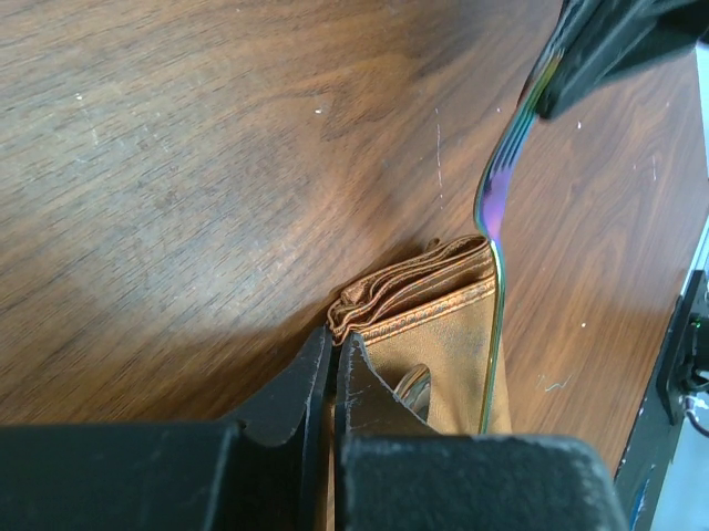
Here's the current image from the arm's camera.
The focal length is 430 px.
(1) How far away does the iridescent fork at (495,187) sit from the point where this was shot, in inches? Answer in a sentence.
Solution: From where the picture was taken, the iridescent fork at (495,187) is about 5.8 in away.
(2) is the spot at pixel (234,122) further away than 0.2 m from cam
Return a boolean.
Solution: False
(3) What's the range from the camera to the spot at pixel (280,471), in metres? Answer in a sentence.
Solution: Along the camera's viewing axis, the spot at pixel (280,471) is 0.047 m out.
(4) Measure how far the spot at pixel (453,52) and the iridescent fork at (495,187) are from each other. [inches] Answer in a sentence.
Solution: The spot at pixel (453,52) and the iridescent fork at (495,187) are 3.5 in apart.
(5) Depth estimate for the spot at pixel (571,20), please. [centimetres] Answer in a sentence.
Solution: From the lens, the spot at pixel (571,20) is about 12.7 cm away.
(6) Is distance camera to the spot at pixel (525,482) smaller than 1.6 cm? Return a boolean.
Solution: False
